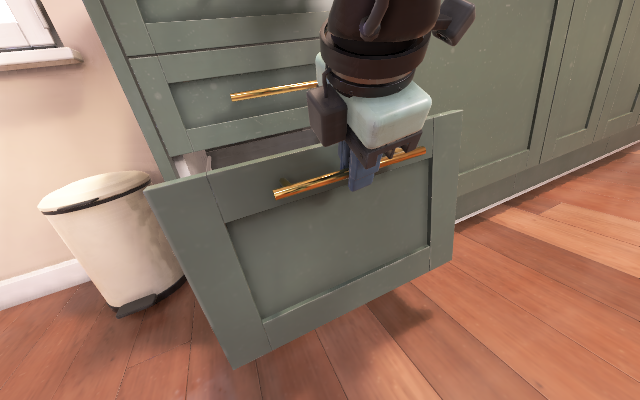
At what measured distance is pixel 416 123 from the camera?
16.8 cm

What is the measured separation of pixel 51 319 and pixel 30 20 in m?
0.90

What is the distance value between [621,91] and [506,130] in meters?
0.65

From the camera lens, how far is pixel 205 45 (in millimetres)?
363

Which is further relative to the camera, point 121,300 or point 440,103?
point 121,300

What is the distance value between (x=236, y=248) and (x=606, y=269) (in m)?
0.85

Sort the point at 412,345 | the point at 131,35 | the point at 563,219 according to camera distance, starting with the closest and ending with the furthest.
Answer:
the point at 131,35 → the point at 412,345 → the point at 563,219

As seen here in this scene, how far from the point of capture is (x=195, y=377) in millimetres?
502

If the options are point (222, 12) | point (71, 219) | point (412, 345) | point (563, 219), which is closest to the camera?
point (222, 12)

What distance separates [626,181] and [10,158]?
2.14 metres

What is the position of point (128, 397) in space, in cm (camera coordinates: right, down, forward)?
(-39.3, 40.5, 48.7)

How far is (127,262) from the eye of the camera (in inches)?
25.91

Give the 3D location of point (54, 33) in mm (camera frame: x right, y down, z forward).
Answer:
(-825, -517, 738)

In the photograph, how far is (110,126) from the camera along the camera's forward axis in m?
0.79

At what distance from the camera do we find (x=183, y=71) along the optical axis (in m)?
0.36

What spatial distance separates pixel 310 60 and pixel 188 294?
2.435 feet

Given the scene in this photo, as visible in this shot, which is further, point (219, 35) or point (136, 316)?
point (136, 316)

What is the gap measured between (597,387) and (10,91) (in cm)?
150.1

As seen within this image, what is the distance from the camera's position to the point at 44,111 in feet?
2.37

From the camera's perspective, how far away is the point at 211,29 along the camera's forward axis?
359mm

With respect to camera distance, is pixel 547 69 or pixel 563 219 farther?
pixel 563 219

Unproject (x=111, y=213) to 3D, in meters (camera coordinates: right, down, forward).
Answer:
(-0.538, 0.035, 0.613)

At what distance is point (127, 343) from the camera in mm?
610
